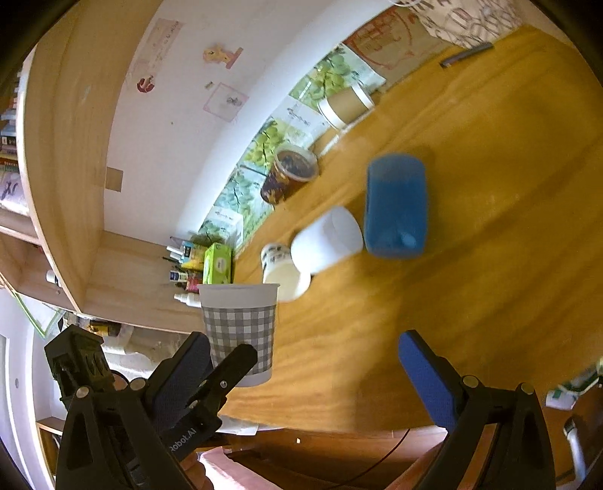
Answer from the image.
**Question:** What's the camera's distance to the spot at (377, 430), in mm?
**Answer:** 207 mm

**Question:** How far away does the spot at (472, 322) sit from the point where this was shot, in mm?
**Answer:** 166 mm

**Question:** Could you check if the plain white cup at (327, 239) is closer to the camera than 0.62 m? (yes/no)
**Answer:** Yes

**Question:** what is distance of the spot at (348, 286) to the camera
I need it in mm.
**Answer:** 293 mm

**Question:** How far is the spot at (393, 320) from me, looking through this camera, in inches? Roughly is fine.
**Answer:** 9 in

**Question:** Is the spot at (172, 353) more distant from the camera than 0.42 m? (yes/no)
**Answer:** Yes

